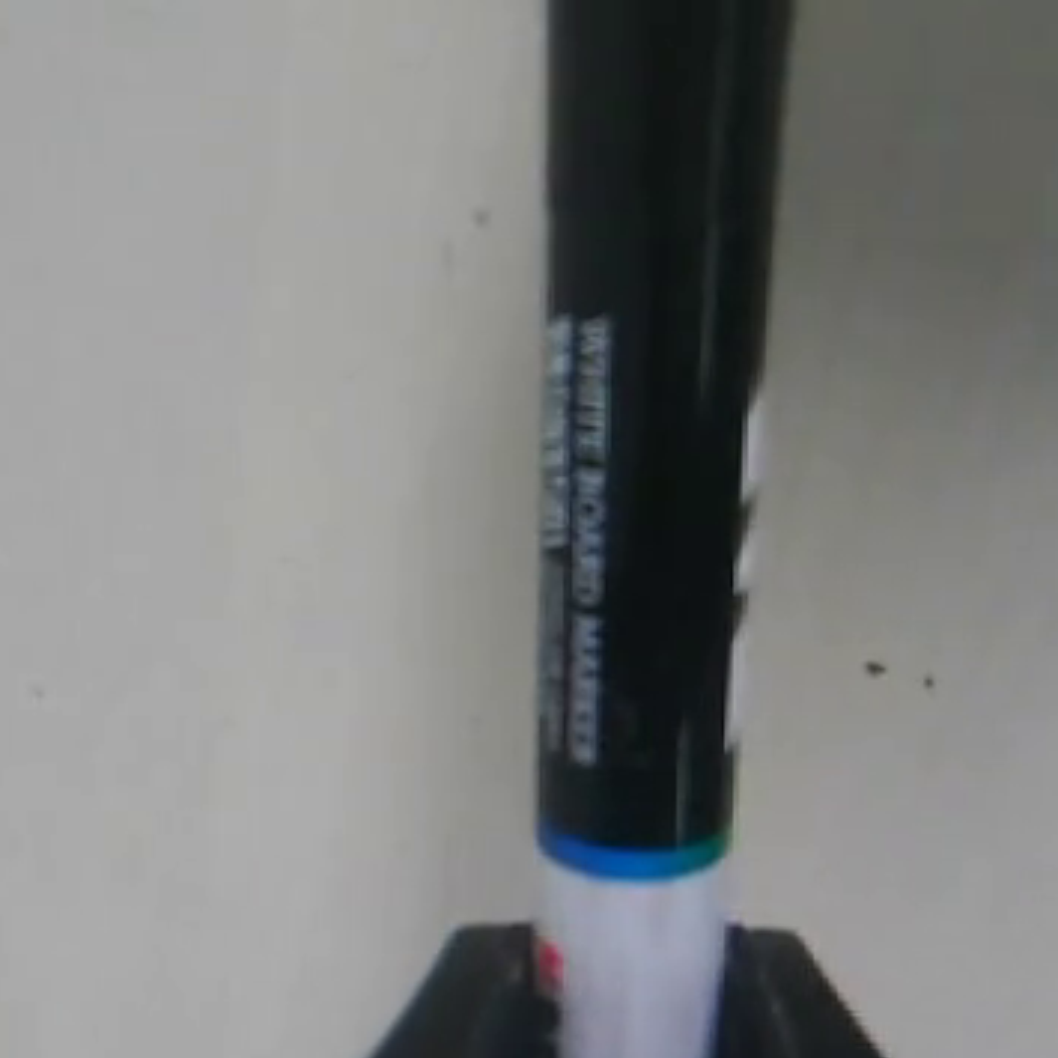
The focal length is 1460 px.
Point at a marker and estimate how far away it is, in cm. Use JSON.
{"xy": [666, 87], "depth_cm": 8.0}
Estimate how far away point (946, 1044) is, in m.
0.178
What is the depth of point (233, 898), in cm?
16.8
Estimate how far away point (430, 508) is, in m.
0.143
